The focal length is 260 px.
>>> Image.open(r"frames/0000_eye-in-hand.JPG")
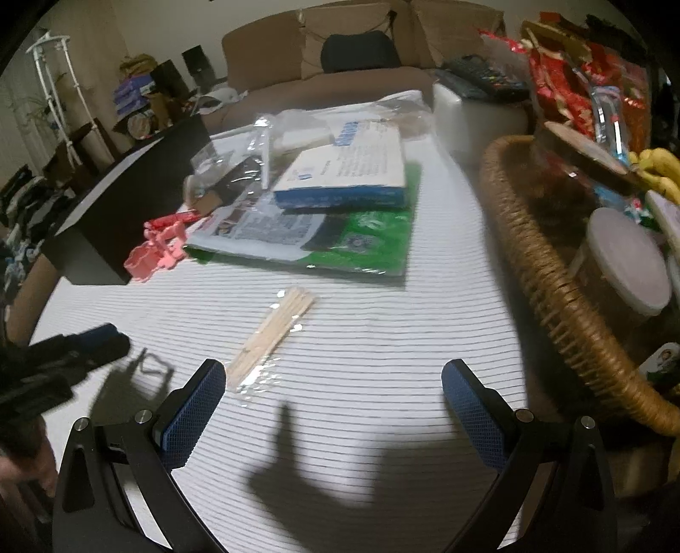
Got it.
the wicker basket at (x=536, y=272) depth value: 0.10 m.
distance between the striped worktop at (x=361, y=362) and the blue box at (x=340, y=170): 0.19 m.
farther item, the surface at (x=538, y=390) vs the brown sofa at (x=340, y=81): The brown sofa at (x=340, y=81).
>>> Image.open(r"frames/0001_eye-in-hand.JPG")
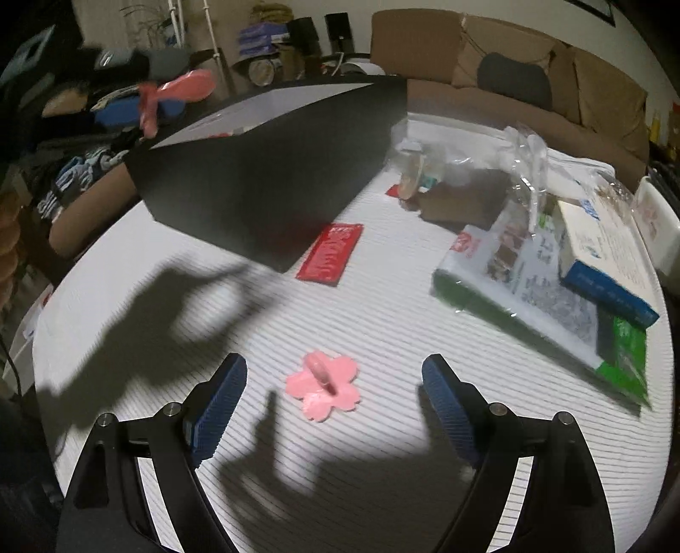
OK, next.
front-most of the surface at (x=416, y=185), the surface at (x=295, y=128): The surface at (x=295, y=128).
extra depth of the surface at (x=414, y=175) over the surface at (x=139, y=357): 0.05 m.
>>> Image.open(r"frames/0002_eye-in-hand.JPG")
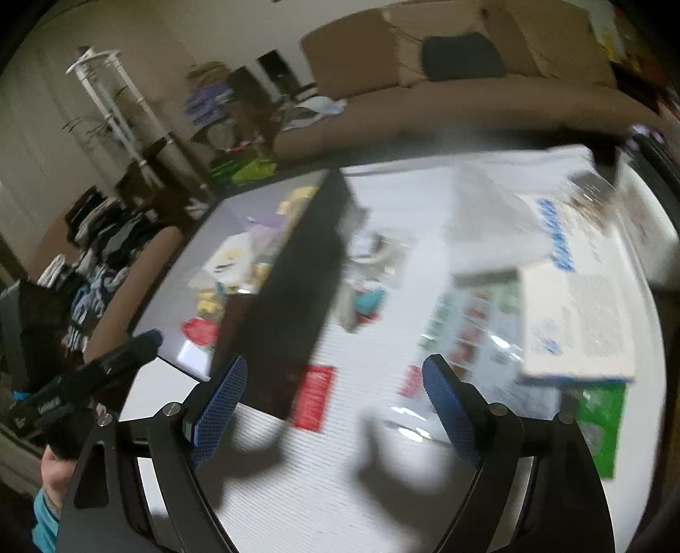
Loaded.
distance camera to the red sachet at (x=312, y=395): 0.26 m.
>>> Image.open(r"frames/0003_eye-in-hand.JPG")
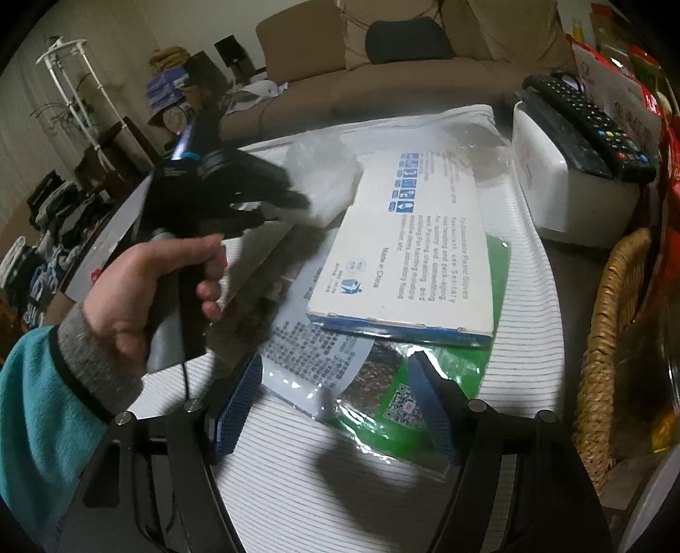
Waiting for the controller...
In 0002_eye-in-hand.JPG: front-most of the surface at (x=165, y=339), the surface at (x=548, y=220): The surface at (x=548, y=220).
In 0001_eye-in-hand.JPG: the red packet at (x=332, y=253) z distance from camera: 0.21 m.
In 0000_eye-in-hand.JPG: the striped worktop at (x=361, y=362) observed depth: 0.16 m.
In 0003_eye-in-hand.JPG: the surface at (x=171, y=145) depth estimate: 1.47 m.
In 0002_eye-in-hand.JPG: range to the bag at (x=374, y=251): 0.31 m.
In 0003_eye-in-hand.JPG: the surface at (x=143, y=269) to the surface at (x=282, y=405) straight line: 0.14 m.
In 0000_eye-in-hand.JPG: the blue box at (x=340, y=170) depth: 0.25 m.
